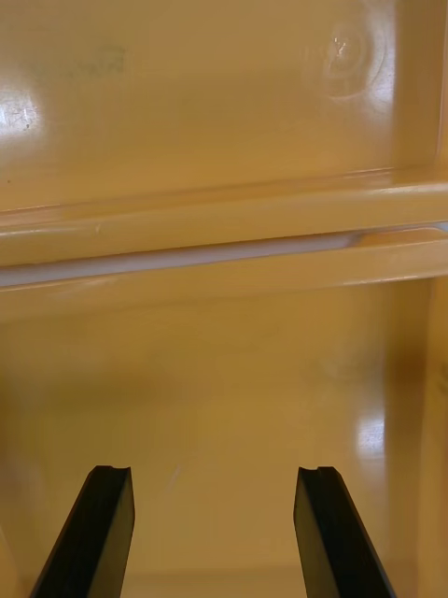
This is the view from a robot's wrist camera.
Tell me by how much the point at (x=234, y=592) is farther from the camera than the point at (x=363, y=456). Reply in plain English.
The point at (x=234, y=592) is farther by 4.1cm.
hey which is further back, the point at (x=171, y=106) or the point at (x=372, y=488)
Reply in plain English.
The point at (x=372, y=488) is farther.
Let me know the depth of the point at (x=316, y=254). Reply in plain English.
Estimated at 13.9cm.
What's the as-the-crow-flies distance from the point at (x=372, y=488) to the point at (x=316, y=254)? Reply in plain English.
Looks like 19.6cm.
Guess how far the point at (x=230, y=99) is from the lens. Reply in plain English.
Roughly 18.1cm.
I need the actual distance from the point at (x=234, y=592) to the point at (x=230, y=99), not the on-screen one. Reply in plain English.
It's about 34.3cm.
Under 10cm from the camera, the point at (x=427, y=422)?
No
